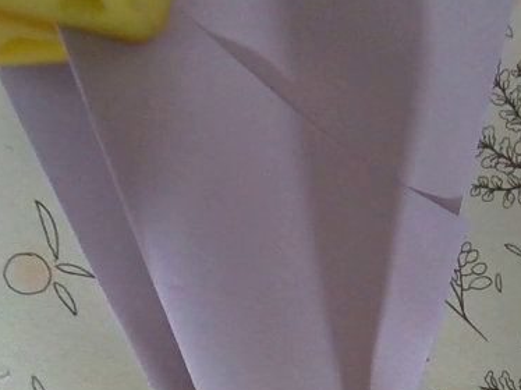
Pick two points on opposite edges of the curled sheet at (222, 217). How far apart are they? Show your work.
Real span: about 8.1 cm
Opposite edges: (52, 181), (453, 266)
Span in pixels = sqrt((453 - 52)^2 + (266 - 181)^2) = 410 px
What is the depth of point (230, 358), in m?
0.092
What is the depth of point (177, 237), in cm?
8.7
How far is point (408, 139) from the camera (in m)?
0.109
